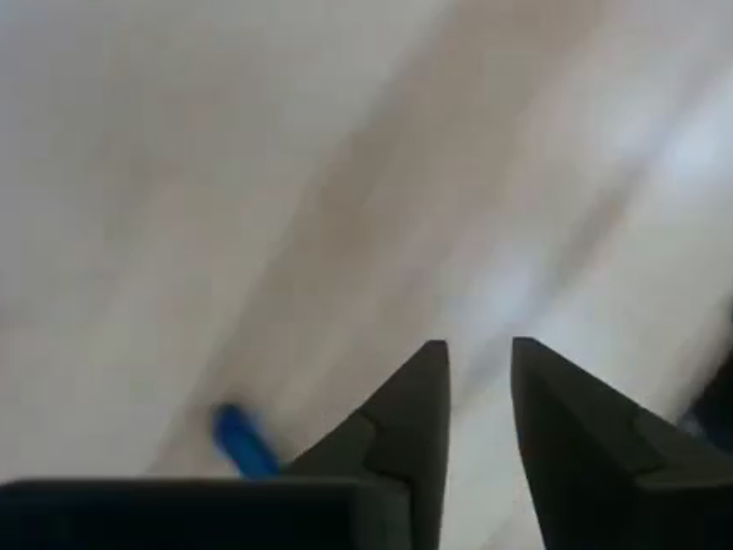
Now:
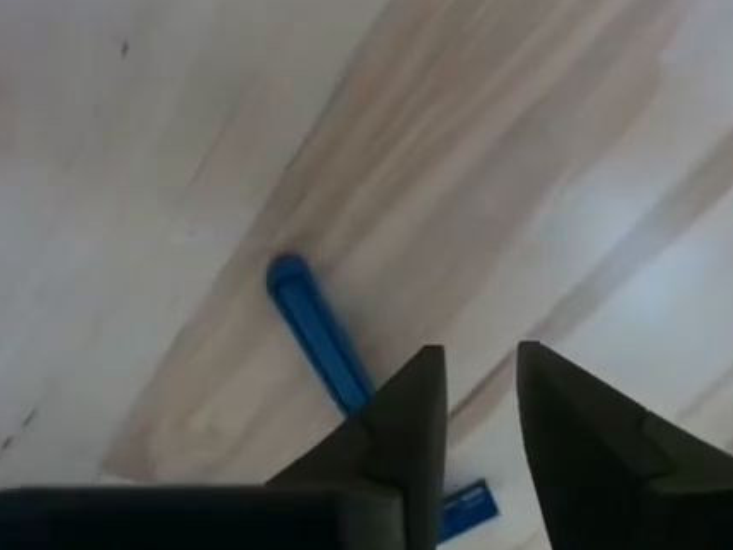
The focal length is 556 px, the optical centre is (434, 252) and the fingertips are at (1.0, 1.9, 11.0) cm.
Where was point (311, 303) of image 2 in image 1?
[251, 441]
